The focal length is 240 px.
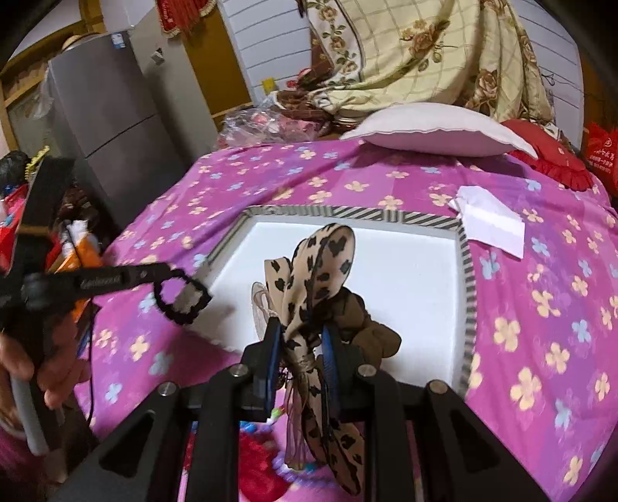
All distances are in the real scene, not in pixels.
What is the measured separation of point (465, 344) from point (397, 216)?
187mm

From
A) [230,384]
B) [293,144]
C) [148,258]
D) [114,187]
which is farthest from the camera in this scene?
[114,187]

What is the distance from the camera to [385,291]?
0.253 metres

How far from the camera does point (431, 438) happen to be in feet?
0.155

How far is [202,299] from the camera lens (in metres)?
0.244

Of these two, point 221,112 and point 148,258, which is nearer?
point 148,258

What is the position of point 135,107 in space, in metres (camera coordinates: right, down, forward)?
(-0.925, -0.890, 0.882)

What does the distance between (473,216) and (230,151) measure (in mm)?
799

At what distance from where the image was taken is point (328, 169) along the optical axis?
1.626ft

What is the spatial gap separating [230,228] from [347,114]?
2.115ft

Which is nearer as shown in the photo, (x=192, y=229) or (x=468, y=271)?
(x=468, y=271)

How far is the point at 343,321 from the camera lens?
0.119 meters

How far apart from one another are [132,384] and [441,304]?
0.408 meters

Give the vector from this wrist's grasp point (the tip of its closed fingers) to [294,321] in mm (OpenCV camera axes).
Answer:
(-3, -9, -18)

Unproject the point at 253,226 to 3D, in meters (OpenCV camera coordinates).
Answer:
(-0.077, -0.066, 0.404)

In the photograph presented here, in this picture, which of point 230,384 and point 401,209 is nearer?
point 230,384

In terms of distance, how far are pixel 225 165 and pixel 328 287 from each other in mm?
707

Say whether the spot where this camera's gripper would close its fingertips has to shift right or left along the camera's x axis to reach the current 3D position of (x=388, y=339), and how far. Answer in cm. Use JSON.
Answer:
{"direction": "right", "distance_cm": 4.9}

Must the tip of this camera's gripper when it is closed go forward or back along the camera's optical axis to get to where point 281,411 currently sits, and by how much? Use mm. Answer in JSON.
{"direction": "forward", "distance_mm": 58}

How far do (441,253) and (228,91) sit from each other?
1.379 meters

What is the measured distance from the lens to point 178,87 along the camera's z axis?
3.711ft

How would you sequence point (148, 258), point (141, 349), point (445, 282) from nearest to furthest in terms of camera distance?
point (445, 282), point (141, 349), point (148, 258)

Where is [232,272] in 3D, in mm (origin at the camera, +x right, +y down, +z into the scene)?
(-96, 13, 338)

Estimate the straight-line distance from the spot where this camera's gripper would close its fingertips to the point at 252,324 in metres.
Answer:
0.153

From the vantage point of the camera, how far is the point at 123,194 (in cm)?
99.5

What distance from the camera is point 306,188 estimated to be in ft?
1.500

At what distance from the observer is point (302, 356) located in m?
0.108
